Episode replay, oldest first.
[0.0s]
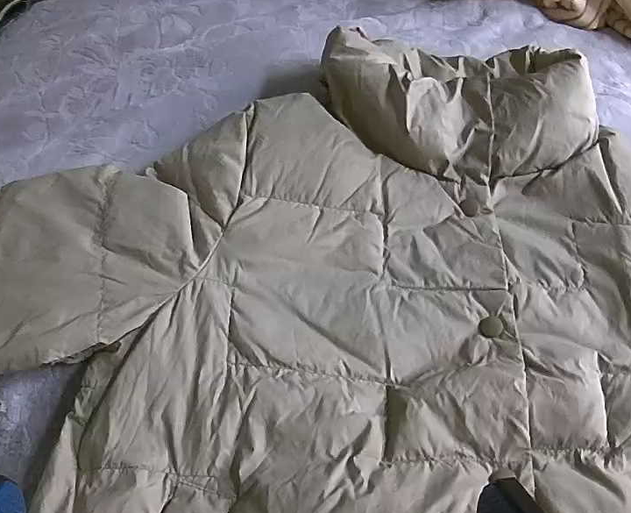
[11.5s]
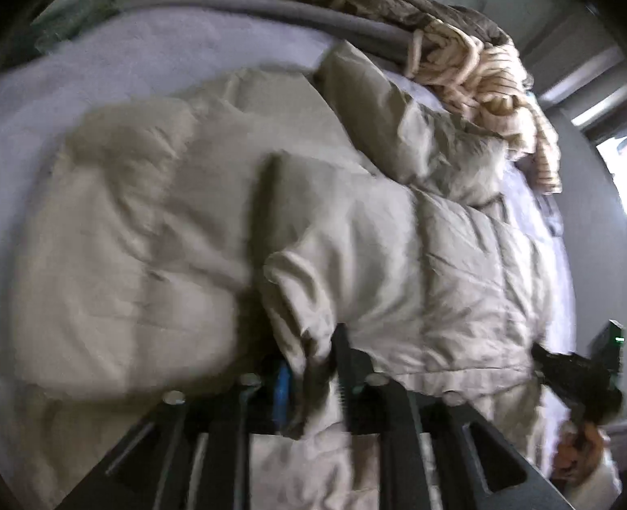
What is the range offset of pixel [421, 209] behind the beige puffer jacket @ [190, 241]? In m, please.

0.061 metres

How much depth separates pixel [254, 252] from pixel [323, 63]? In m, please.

0.052 metres

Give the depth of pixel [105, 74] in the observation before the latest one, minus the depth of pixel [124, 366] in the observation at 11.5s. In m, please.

0.419 metres

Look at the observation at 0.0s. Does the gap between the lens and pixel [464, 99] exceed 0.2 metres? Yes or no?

yes

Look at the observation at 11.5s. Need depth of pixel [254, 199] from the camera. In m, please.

0.118 metres

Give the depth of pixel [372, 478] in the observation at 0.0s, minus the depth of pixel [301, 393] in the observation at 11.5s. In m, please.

0.178 metres

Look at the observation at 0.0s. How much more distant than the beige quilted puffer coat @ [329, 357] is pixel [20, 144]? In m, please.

0.115 metres

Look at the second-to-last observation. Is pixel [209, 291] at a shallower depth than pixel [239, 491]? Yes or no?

no

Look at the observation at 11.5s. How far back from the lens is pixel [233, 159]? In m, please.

0.121 metres

